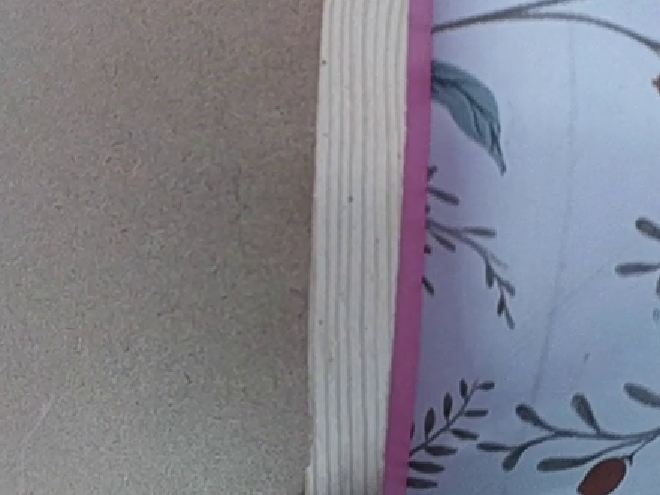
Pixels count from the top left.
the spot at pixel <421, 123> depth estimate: 0.090m.
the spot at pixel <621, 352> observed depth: 0.080m.
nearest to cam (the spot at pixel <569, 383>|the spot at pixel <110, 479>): The spot at pixel <569, 383>.
